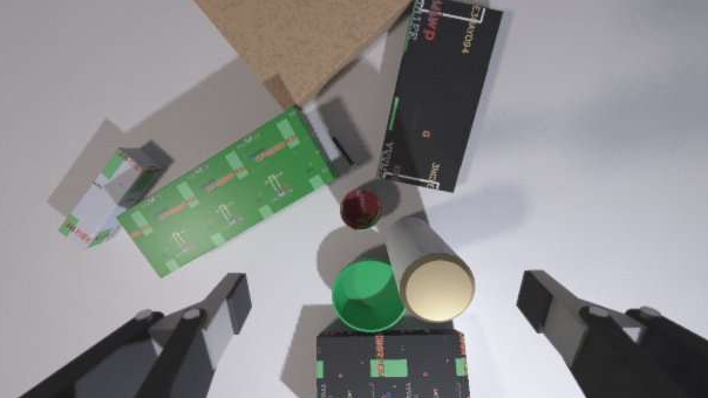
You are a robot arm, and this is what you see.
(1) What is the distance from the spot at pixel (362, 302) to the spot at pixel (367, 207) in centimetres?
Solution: 11.3 centimeters.
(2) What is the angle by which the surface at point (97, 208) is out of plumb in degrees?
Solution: 90 degrees.
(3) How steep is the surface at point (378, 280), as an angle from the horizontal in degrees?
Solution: 0 degrees.
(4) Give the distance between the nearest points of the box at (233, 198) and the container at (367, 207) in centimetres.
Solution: 1.9 centimeters.
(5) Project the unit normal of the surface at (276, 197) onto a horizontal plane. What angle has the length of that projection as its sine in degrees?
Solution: 0 degrees.
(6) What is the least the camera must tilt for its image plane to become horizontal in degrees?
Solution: 8 degrees.
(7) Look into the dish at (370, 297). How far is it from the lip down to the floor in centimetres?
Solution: 3.1 centimeters.
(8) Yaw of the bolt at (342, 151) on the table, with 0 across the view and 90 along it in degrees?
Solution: 54 degrees.
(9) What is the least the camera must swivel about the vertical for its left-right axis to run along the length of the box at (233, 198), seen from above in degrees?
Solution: 29 degrees.
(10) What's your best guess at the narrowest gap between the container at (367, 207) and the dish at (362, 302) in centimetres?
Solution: 3.1 centimeters.
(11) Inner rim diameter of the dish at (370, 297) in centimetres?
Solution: 7.7 centimeters.
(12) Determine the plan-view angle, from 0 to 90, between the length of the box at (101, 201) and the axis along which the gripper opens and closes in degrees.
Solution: 45 degrees.
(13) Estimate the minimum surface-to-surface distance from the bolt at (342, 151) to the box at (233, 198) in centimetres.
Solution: 1.2 centimeters.
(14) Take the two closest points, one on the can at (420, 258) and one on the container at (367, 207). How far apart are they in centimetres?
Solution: 1.9 centimeters.
